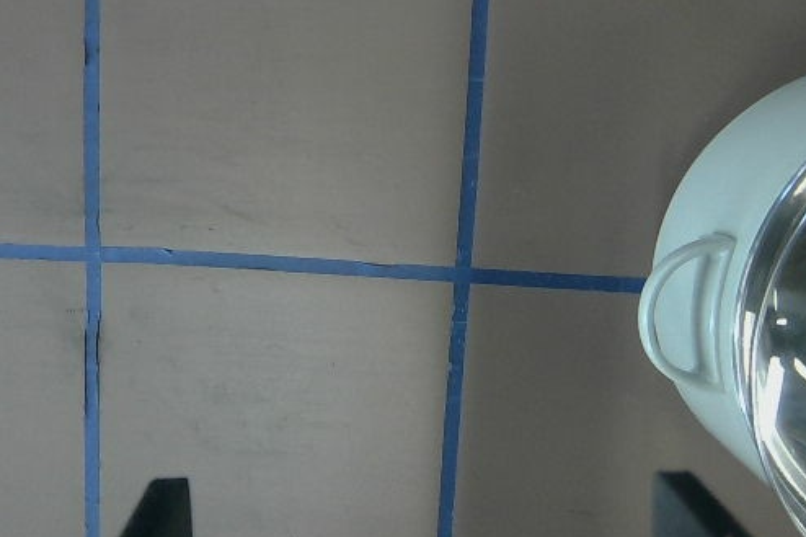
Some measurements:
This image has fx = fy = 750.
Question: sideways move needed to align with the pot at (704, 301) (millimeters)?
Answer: Right by 149 mm

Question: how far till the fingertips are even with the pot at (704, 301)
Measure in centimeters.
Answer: 19.2 cm

